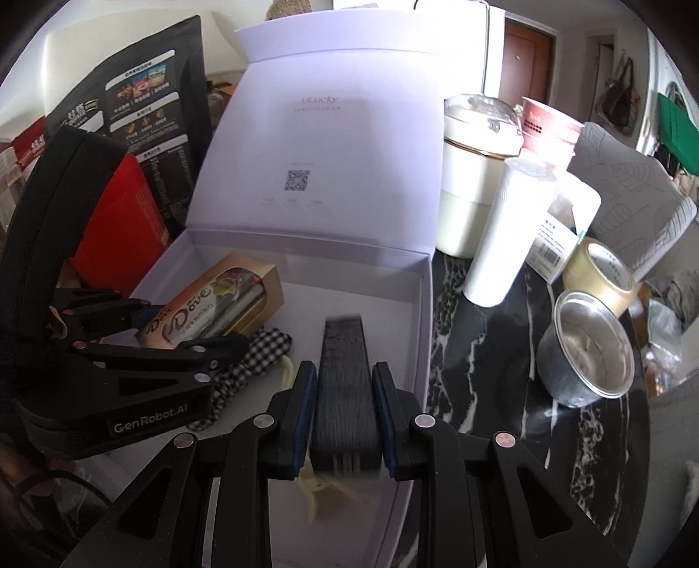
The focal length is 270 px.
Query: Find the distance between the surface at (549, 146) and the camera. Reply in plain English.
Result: Roughly 7.9 inches.
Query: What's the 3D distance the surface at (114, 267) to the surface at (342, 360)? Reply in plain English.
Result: Looks like 7.7 inches.
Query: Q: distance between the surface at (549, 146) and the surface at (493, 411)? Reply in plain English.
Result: That's roughly 11.4 inches.
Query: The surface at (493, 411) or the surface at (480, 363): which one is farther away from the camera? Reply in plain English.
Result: Looks like the surface at (480, 363).
